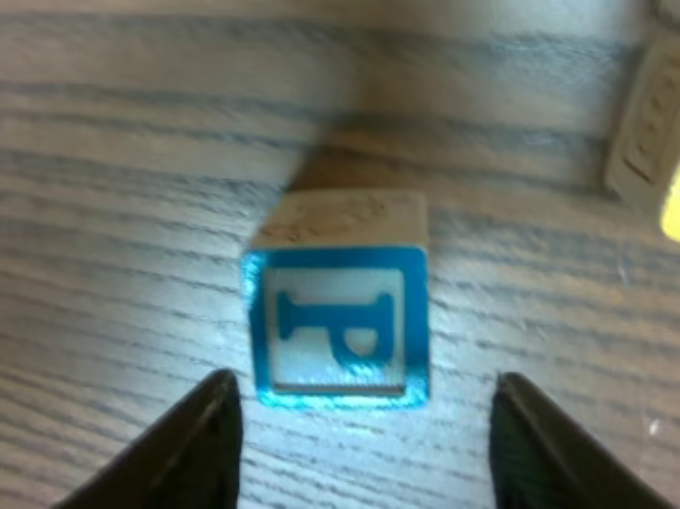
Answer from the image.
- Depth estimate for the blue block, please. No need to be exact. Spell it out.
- eighty-nine millimetres
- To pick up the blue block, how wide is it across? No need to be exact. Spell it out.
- twenty-six millimetres
